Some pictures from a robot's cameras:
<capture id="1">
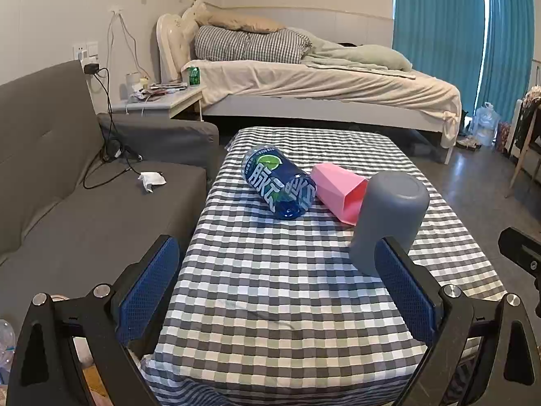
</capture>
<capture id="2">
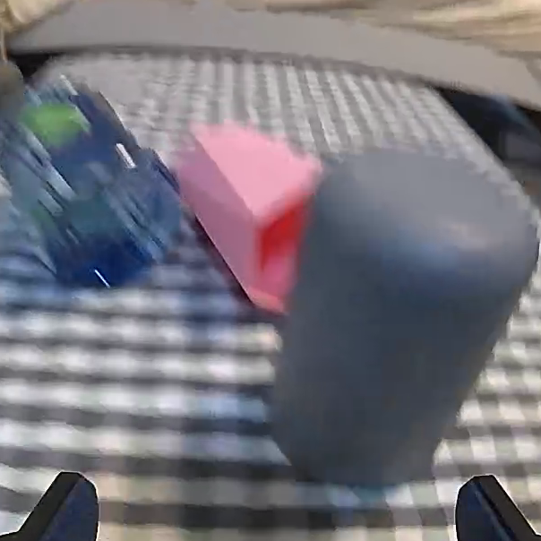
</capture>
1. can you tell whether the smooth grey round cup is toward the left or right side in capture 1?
right
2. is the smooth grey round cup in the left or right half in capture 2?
right
